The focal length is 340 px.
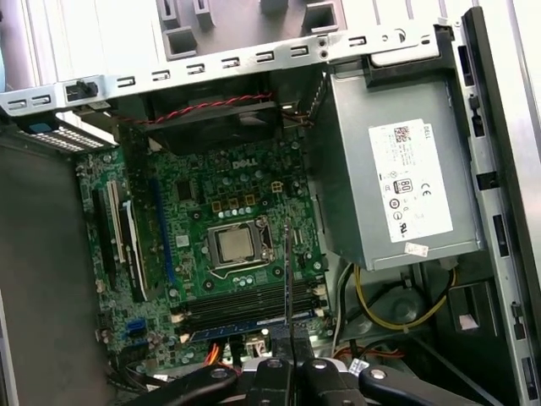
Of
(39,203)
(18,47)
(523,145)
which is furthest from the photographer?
(18,47)

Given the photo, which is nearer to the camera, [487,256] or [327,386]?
[327,386]

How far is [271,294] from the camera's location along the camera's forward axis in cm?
35.3

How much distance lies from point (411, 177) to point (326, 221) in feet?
0.443

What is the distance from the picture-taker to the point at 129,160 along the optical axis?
30.2 centimetres

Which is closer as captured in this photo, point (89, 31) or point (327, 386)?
point (327, 386)

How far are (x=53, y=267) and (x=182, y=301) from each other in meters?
0.125

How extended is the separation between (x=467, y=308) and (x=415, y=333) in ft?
0.518

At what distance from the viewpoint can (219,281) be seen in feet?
1.174

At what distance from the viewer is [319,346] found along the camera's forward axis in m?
0.362

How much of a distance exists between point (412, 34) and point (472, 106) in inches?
2.38

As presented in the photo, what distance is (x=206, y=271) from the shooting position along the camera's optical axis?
0.358 metres

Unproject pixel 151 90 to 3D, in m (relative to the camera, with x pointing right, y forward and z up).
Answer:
(-0.073, 0.208, 0.072)

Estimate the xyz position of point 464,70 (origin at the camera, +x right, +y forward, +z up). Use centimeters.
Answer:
(12.8, 21.6, 8.9)

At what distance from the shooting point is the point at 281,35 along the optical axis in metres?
0.382

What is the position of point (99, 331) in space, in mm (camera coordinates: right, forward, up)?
(-174, 342, -129)

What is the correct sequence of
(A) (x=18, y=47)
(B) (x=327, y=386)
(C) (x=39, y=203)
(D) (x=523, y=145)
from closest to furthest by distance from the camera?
(B) (x=327, y=386) < (D) (x=523, y=145) < (C) (x=39, y=203) < (A) (x=18, y=47)

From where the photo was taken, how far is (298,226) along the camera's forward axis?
1.188 feet

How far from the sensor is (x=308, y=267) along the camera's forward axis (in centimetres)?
36.1

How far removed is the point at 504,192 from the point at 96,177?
36.9 cm

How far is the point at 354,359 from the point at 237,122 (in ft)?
0.795

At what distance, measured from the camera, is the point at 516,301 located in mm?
210

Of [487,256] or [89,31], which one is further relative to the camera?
[89,31]
